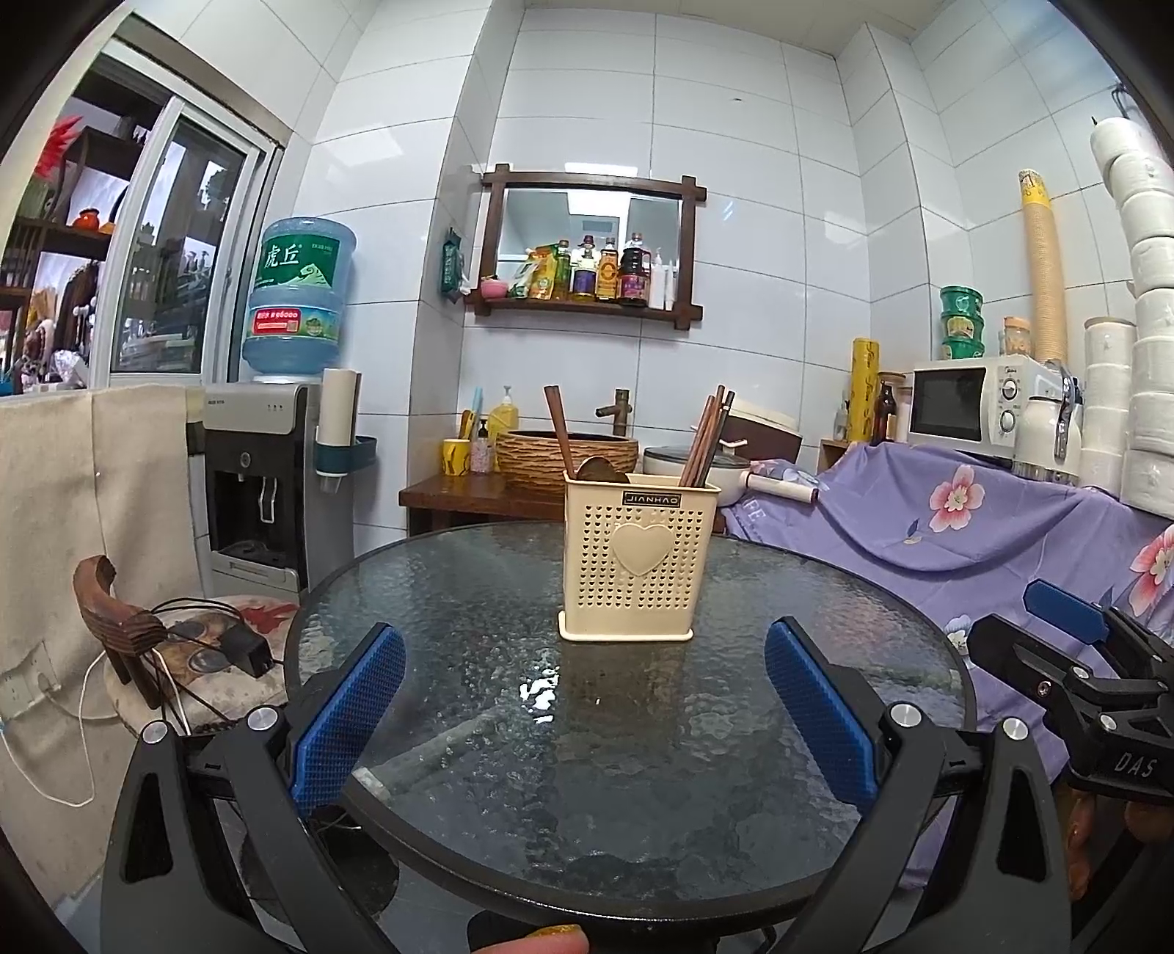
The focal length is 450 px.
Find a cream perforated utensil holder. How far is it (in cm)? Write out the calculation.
Pixel: (637, 541)
Endpoints: (564, 555), (704, 562)
Apparent size = √((704 − 564)² + (562 − 555)²) = 140 px
Real size ≈ 13.2 cm
Distance from the camera = focal length × real size / apparent size = 450 × 13.2 / 140 = 42.4 cm
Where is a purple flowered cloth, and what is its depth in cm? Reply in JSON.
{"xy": [939, 528], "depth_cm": 76.2}
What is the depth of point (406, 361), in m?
1.042
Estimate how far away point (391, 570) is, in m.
0.541
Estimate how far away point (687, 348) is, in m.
1.422
